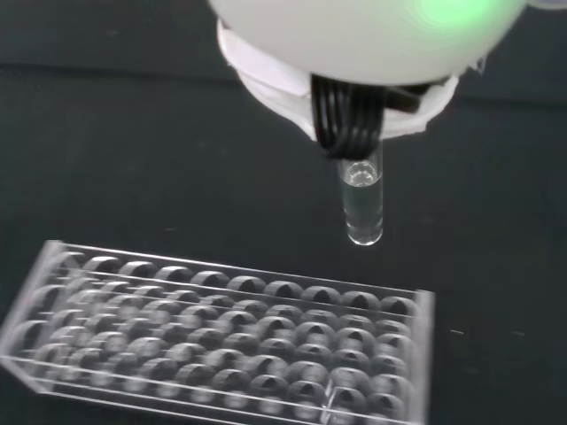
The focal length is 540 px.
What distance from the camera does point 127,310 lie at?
405 millimetres

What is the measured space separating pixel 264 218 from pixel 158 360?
14.3 cm

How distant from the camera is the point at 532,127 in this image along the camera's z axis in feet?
1.672

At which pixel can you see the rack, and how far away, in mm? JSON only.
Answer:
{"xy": [221, 336], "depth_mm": 393}

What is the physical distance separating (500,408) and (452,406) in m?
0.032

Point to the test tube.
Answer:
(363,201)

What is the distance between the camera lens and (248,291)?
0.414m

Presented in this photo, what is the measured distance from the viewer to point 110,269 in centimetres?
42.1

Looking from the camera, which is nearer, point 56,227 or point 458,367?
point 458,367

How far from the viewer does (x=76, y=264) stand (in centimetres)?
40.0

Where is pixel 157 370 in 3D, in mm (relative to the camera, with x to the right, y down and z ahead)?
(-90, 110, 380)

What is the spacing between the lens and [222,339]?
0.392 metres

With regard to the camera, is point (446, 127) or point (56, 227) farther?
point (446, 127)

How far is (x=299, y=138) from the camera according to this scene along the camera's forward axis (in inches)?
19.97

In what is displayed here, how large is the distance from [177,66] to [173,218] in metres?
0.191

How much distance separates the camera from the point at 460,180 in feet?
1.560

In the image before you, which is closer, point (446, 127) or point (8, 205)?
point (8, 205)

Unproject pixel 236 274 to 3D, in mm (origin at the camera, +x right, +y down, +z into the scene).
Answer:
(-39, 48, 423)

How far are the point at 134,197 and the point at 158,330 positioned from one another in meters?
0.131
